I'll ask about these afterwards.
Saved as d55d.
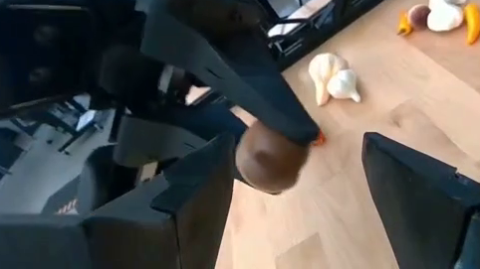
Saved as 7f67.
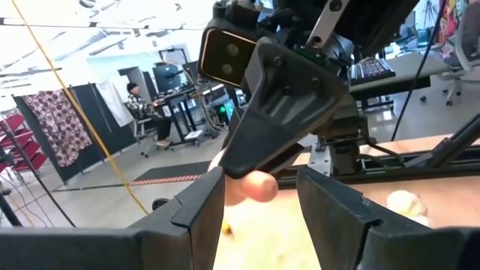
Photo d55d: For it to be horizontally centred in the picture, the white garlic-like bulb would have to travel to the left.
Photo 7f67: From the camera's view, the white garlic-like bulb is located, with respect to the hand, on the right.
